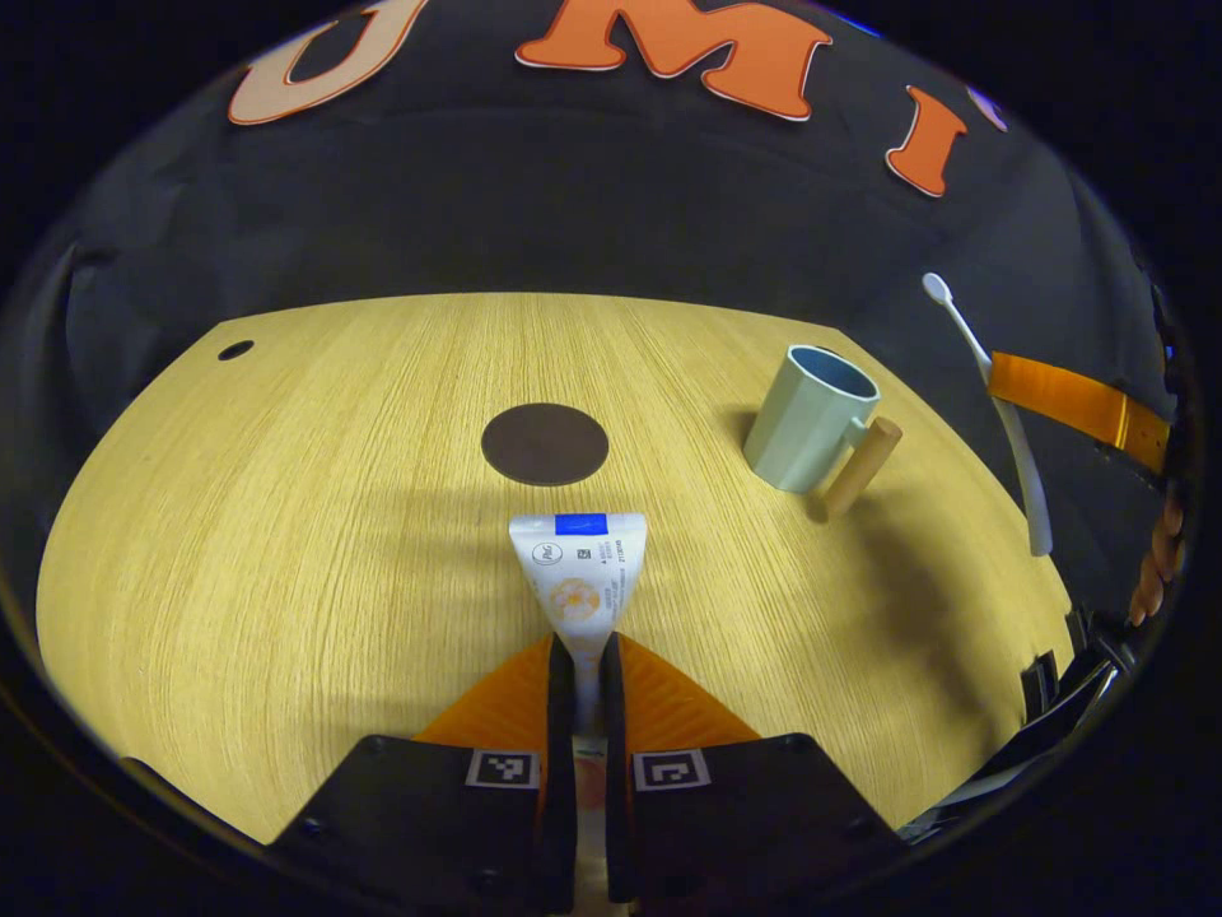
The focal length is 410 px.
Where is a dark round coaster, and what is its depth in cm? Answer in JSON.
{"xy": [542, 443], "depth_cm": 29.5}
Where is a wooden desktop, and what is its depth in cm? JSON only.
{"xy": [279, 535], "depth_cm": 20.5}
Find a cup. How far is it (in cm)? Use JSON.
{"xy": [807, 422], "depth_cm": 24.8}
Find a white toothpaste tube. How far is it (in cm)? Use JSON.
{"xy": [579, 577], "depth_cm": 13.2}
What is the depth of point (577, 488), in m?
0.27
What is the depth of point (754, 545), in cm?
24.7
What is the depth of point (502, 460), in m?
0.28
